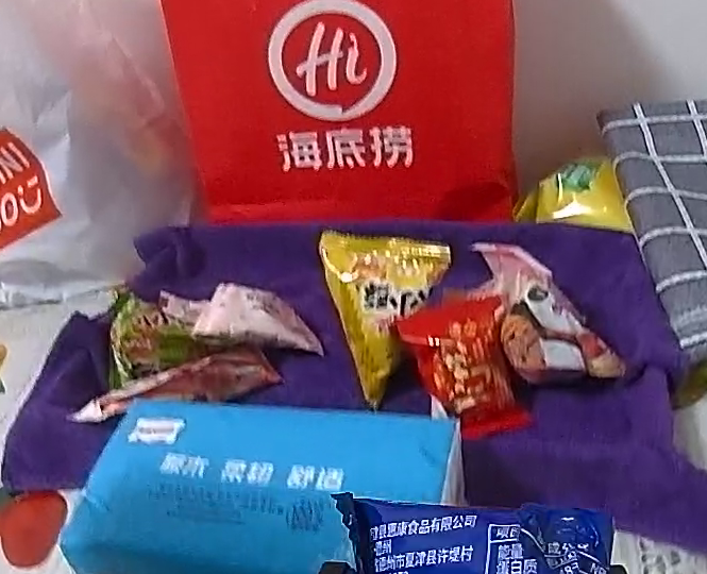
more distant of the point at (302, 485) / the point at (619, 275) - the point at (619, 275)
the yellow packet seen at (578, 192) camera distance - 441mm
red paper bag (x, y) - (344, 54)
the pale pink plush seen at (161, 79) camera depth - pale pink plush not visible
Euclidean the point at (129, 562)–the light blue tissue pack seen at (259, 511) - 58mm
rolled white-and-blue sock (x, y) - rolled white-and-blue sock not found
